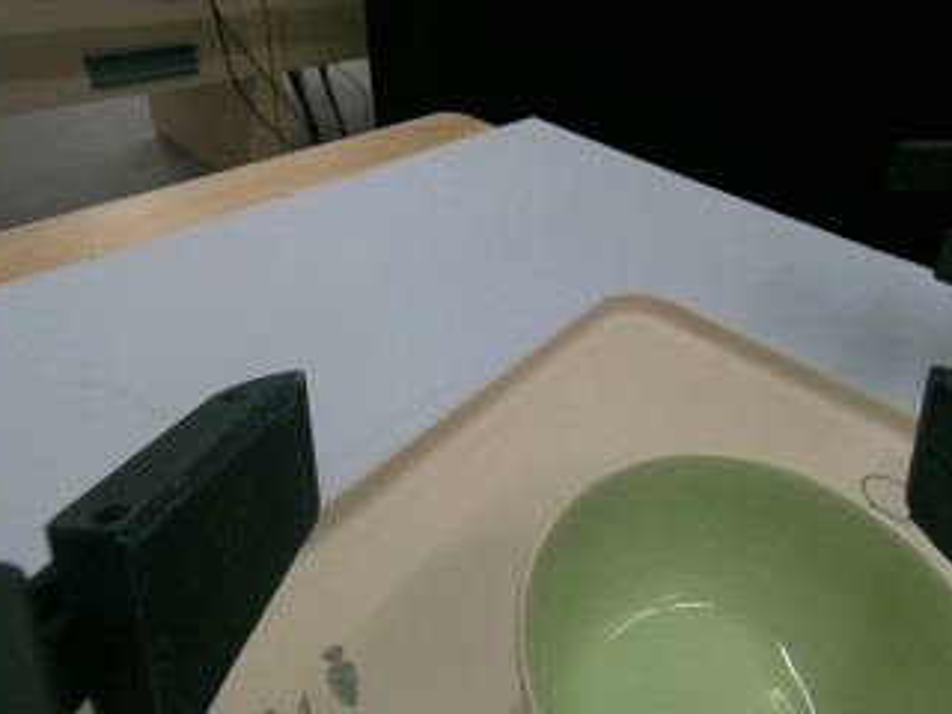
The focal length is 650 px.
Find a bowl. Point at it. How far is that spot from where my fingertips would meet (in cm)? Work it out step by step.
Where the fingertips would meet: at (599, 400), depth ≈ 11.4 cm
Bowl: at (763, 593), depth ≈ 21.2 cm
Ahead = object depth - fingertip depth = 21.2 - 11.4 = 9.8 cm
Right of the fingertips ≈ 6.2 cm
Down from the fingertips ≈ 7.0 cm
Straight-line distance = √(ahead² + right² + down²) = √(9.8² + 6.2² + 7.0²) = 13.5 cm
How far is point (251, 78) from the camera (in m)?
1.416
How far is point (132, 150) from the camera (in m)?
1.709
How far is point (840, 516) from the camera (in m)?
0.191
